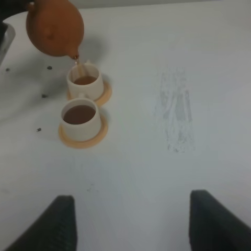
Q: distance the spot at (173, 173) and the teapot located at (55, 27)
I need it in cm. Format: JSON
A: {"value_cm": 23.6}
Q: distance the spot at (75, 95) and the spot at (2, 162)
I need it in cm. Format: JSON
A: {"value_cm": 14.3}
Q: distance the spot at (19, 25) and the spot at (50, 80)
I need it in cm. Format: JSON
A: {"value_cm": 20.6}
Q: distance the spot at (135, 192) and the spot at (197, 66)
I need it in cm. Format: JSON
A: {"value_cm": 26.3}
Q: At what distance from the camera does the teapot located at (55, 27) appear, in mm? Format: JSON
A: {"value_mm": 386}
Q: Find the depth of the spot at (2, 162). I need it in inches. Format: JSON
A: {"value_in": 17.3}
